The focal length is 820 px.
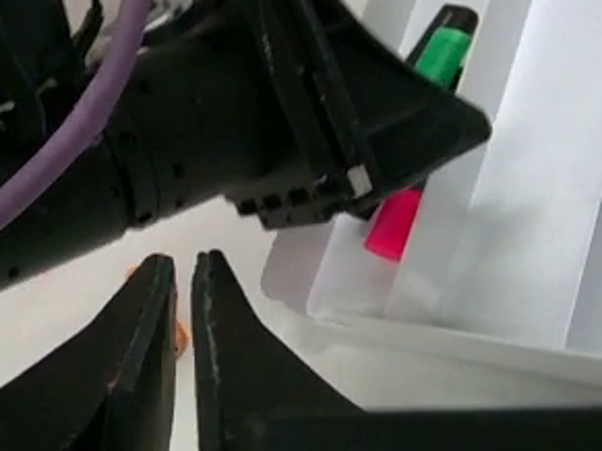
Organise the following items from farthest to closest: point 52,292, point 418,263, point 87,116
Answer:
point 52,292
point 418,263
point 87,116

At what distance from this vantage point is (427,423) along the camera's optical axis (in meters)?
0.035

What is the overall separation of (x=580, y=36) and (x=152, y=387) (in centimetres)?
35.3

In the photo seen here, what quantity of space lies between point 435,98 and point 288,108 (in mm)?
76

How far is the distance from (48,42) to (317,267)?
242 mm

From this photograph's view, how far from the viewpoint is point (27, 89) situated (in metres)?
0.214

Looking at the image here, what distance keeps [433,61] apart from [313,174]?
16.9 centimetres

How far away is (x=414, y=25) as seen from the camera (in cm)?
47.3

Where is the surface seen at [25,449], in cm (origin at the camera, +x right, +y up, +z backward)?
(-2.1, -1.7, -6.3)

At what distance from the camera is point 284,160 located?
27.7 centimetres

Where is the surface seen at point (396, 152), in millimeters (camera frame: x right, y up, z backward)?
(34, 27, -300)

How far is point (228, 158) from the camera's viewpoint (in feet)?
0.872

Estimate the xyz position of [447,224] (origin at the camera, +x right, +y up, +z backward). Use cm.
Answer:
(6.5, 0.1, -37.9)

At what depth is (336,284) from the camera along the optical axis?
422 millimetres

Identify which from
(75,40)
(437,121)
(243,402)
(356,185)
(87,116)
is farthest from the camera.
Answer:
(437,121)

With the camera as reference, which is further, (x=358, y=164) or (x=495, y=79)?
(x=495, y=79)

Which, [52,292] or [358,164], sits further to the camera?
[52,292]

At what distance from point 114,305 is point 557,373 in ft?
0.789

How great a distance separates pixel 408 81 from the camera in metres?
0.307

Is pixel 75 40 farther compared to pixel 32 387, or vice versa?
pixel 75 40

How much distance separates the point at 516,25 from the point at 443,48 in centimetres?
3.9

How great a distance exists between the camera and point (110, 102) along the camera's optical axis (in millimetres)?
185

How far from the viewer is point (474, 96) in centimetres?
39.2
